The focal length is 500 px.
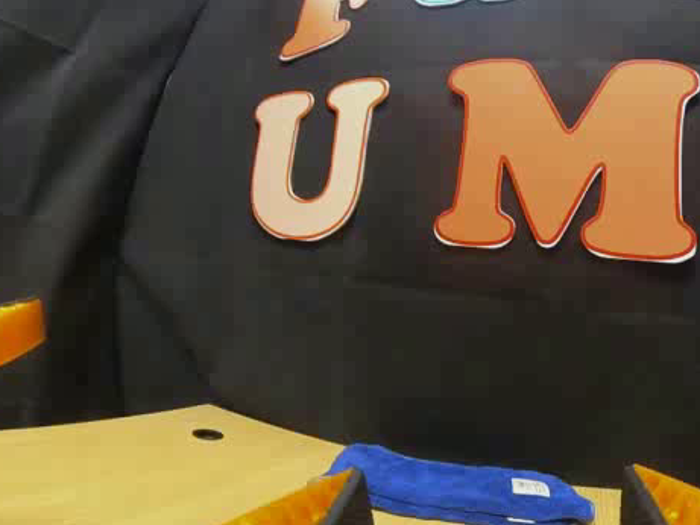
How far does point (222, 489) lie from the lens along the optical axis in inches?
18.87

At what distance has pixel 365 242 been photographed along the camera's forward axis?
0.646 meters

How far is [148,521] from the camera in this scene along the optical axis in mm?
379

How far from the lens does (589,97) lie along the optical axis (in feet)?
1.583

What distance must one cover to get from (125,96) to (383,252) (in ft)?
2.679

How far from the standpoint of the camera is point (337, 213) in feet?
2.224

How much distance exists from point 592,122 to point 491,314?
27.8cm

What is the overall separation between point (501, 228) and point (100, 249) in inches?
32.54

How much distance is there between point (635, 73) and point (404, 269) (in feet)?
1.289

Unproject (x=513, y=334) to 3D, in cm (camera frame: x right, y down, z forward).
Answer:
(18.1, 9.3, 51.6)

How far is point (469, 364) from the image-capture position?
1.788 feet

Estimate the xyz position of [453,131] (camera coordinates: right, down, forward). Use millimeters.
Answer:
(124, -190, 587)

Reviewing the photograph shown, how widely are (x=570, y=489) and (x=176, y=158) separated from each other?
961 mm

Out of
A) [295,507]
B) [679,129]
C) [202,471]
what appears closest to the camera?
[295,507]

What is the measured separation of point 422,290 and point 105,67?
37.39 inches

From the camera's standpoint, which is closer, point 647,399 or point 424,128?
point 647,399

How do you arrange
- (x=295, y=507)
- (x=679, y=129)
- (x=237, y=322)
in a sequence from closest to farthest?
(x=295, y=507) < (x=679, y=129) < (x=237, y=322)

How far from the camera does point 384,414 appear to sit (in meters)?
0.611

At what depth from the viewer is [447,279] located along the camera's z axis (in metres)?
0.567

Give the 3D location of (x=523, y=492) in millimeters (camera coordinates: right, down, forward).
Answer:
(166, 278, 437)

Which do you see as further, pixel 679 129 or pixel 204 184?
pixel 204 184

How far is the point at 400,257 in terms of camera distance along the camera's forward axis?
61.1cm
